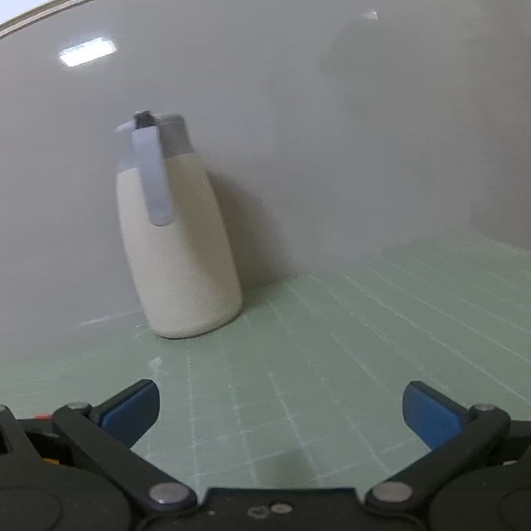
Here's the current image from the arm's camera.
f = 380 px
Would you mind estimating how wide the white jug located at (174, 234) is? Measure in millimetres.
120mm
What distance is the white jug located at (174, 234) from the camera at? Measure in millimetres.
398mm
